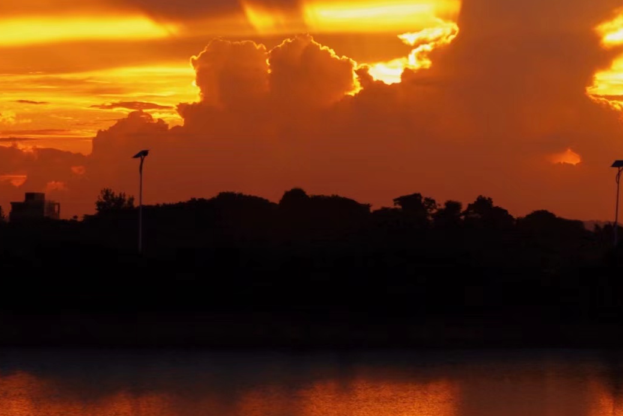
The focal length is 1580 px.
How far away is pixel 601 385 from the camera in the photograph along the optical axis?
63754 millimetres

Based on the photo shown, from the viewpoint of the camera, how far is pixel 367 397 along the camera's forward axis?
58.8 meters

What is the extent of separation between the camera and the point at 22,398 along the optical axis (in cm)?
5704

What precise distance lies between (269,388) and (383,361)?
1544cm

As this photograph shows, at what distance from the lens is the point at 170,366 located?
72.3 m

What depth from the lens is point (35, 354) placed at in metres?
77.9

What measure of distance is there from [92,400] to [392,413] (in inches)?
441

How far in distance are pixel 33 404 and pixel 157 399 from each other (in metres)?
4.58

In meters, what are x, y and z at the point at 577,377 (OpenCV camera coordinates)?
(11.33, 7.18, 67.55)

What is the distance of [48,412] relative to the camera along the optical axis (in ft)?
171

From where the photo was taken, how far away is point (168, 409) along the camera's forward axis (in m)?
53.8

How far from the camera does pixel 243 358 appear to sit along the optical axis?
77.1 metres

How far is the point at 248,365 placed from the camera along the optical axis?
73127mm

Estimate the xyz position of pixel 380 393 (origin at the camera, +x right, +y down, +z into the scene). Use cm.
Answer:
(261, 700, 6030)

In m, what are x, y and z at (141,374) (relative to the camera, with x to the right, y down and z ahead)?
(-7.24, 7.07, 68.12)

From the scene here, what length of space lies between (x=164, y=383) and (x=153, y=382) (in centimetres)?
74
